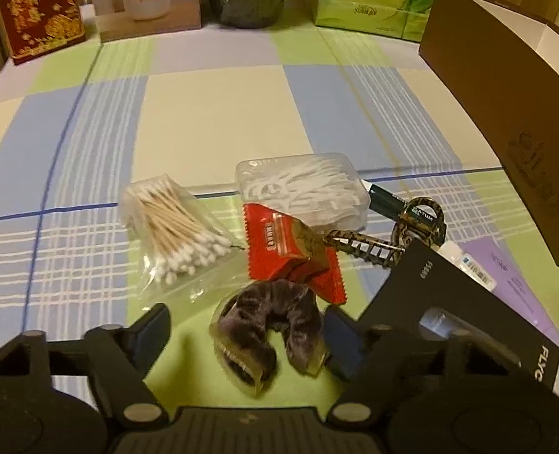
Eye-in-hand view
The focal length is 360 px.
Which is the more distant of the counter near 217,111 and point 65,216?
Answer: The counter near 217,111 lies farther out.
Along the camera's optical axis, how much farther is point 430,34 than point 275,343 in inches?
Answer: Close to 7.7 inches.
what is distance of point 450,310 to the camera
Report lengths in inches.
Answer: 6.6 inches or so.
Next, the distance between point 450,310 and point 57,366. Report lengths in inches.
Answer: I get 6.9 inches.
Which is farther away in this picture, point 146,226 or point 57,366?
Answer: It would be point 146,226.
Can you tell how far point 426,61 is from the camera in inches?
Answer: That's 16.4 inches.
